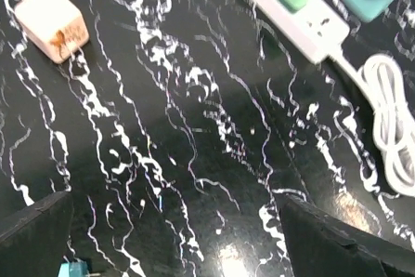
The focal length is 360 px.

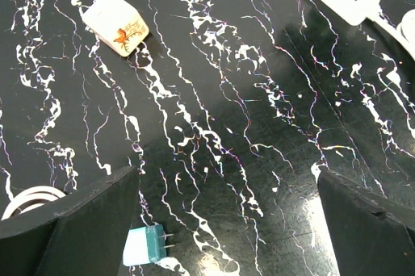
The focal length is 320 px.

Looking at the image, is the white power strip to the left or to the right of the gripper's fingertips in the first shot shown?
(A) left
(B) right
B
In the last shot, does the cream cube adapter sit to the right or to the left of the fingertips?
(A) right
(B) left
B
